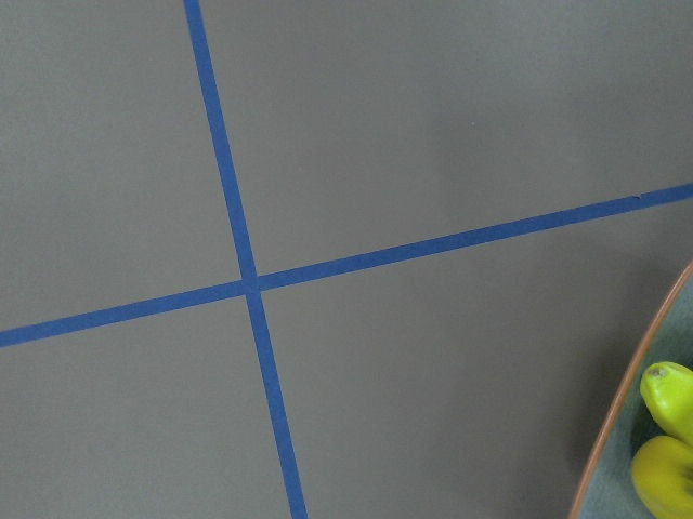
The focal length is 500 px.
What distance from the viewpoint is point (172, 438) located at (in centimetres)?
32.6

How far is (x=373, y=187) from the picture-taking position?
336 mm

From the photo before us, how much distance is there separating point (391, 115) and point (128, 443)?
27.6cm

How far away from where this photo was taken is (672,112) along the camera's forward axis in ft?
1.13

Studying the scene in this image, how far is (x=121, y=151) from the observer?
0.33 m

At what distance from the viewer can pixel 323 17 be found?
33.8 centimetres

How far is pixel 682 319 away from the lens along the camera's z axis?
28.2 cm

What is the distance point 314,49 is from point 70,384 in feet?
0.89

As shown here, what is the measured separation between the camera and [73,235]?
32.7cm

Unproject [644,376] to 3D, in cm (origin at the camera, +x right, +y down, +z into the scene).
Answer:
(15.8, 6.1, 26.5)

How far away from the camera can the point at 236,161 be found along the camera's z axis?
333 mm

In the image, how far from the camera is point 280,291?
33.1cm

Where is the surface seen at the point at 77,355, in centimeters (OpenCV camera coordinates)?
(-17.4, 6.1, 32.5)

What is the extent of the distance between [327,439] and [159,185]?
20.0 centimetres

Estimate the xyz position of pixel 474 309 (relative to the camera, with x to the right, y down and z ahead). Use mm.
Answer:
(86, 32, 336)

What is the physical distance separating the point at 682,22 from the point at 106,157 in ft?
1.33

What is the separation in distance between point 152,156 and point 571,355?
0.31m

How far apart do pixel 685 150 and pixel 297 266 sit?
0.28 metres
